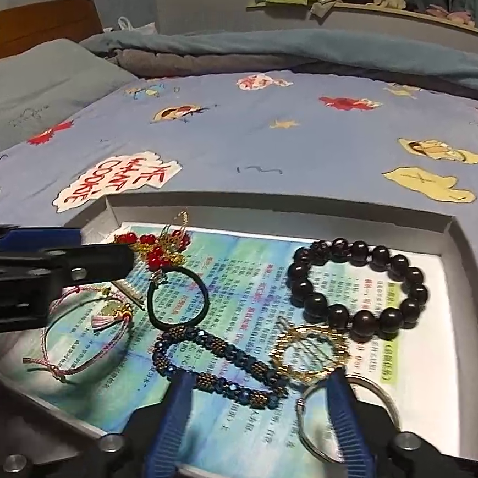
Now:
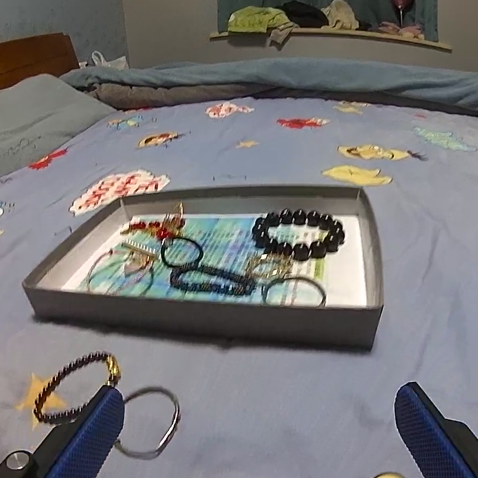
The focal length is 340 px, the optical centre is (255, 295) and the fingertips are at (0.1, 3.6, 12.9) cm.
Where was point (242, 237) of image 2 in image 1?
[271, 278]
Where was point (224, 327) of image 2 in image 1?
out of view
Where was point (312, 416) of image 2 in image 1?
out of view
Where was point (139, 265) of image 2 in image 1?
[115, 315]
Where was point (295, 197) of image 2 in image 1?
[355, 219]
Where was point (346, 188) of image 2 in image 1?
[430, 215]
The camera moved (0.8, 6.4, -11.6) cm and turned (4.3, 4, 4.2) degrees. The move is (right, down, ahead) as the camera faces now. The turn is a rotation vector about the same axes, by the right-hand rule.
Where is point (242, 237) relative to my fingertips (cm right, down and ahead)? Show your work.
In image 1: (271, 278)
Lens distortion: small
Without the rotation = (271, 278) rotated by (-4.3, -4, -4.2) degrees = (247, 303)
Disparity in y = 303 - 237 = 66 px
Pixels from centre = 303 - 295 = 8 px
Depth = (focal length * move down - pixels from centre * move ahead) / disparity = (340 * 6.4 - 8 * (-11.6)) / 66 = (2176 - (-92.8)) / 66 = 2268.8 / 66 = 34.4 cm
Right of the camera ~ -1.4 cm
Down from the camera ~ -6.0 cm
From the fingertips = (right, down, depth) - fingertips = (-1.4, -6.0, 34.4) - (0.1, 3.6, 12.9) = (-1.5, -9.6, 21.5) cm
Between the fingers? no
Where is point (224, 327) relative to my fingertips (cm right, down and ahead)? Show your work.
In image 1: out of view, so can't triangulate
Depth ~ 22.1 cm
Right of the camera = (x - centre x) * depth / focal length = (224 - 255) * 22.1 / 340 = -2.0 cm
Down from the camera = (y - centre y) * depth / focal length = (327 - 295) * 22.1 / 340 = 2.1 cm
From the fingertips = (right, down, depth) - fingertips = (-2.0, 2.1, 22.1) - (0.1, 3.6, 12.9) = (-2.1, -1.5, 9.2) cm
Between the fingers? no
